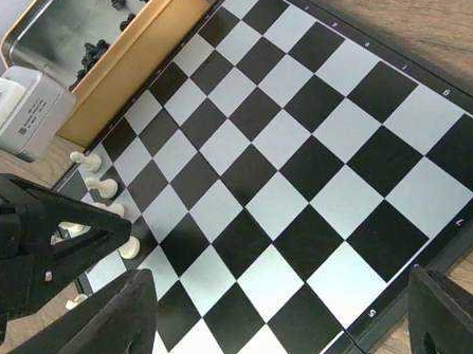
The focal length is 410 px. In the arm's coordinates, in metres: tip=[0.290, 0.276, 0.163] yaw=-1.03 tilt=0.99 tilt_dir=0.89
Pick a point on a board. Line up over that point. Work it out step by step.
Board: at (295, 161)
Where the gripper would land: (405, 326)
Gap right in the picture ≈ -0.055 m
Gap up in the picture ≈ 0.097 m
Picture right, in the arm's axes = (cos(yaw), sin(yaw)) = (cos(-1.03), sin(-1.03)) = (0.515, -0.857)
Picture up, in the arm's axes = (-sin(yaw), cos(yaw)) = (0.857, 0.515)
Move = gap right · picture right + gap up · picture up = -0.055 · (0.515, -0.857) + 0.097 · (0.857, 0.515) = (0.055, 0.097) m
Target = tip + move = (0.290, 0.276) + (0.055, 0.097) = (0.345, 0.373) m
Distance to move = √(0.055² + 0.097²) = 0.112 m
Lined up already (within 0.02 m)? 0.112 ≥ 0.02, so no
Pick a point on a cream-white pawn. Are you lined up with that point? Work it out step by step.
Cream-white pawn: at (91, 162)
Where the gripper would land: (405, 326)
Gap right in the picture ≈ -0.239 m
Gap up in the picture ≈ 0.129 m
Picture right, in the arm's axes = (cos(yaw), sin(yaw)) = (cos(-1.03), sin(-1.03)) = (0.515, -0.857)
Picture up, in the arm's axes = (-sin(yaw), cos(yaw)) = (0.857, 0.515)
Move = gap right · picture right + gap up · picture up = -0.239 · (0.515, -0.857) + 0.129 · (0.857, 0.515) = (-0.013, 0.271) m
Target = tip + move = (0.290, 0.276) + (-0.013, 0.271) = (0.277, 0.547) m
Distance to move = √((-0.013)² + 0.271²) = 0.271 m
Lined up (within 0.02 m)? 0.271 ≥ 0.02, so no
